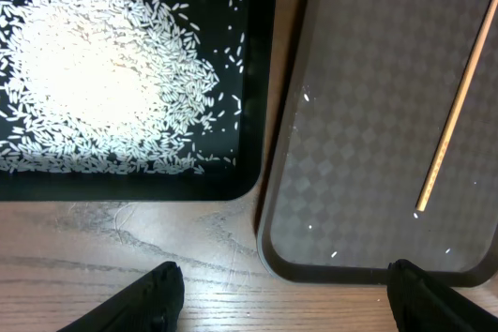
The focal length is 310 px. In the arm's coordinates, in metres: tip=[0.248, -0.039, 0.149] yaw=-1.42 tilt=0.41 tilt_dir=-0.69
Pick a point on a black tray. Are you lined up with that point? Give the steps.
Black tray: at (227, 181)
Where the gripper would land: (222, 180)
Gap right in the image ≈ 0.005 m
Gap up in the image ≈ -0.002 m
Image right, in the arm's axes = (cos(yaw), sin(yaw)) = (cos(-1.42), sin(-1.42)) = (0.150, -0.989)
Image up, in the arm's axes = (-sin(yaw), cos(yaw)) = (0.989, 0.150)
Move = gap right × image right + gap up × image up = 0.005 × (0.150, -0.989) + (-0.002) × (0.989, 0.150) = (-0.001, -0.005) m
Goal = tip + move = (0.248, -0.039) + (-0.001, -0.005) = (0.247, -0.044) m
Distance to move = √((-0.001)² + (-0.005)²) = 0.005 m
Lined up (within 0.02 m)? 0.005 < 0.02, so yes
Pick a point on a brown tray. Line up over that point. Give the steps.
Brown tray: at (384, 52)
Where the gripper would land: (222, 180)
Gap right in the image ≈ 0.139 m
Gap up in the image ≈ 0.102 m
Image right, in the arm's axes = (cos(yaw), sin(yaw)) = (cos(-1.42), sin(-1.42)) = (0.150, -0.989)
Image up, in the arm's axes = (-sin(yaw), cos(yaw)) = (0.989, 0.150)
Move = gap right × image right + gap up × image up = 0.139 × (0.150, -0.989) + 0.102 × (0.989, 0.150) = (0.122, -0.122) m
Goal = tip + move = (0.248, -0.039) + (0.122, -0.122) = (0.370, -0.161) m
Distance to move = √(0.122² + (-0.122)²) = 0.173 m
Lined up to begin with (within 0.02 m)? 0.173 ≥ 0.02, so no
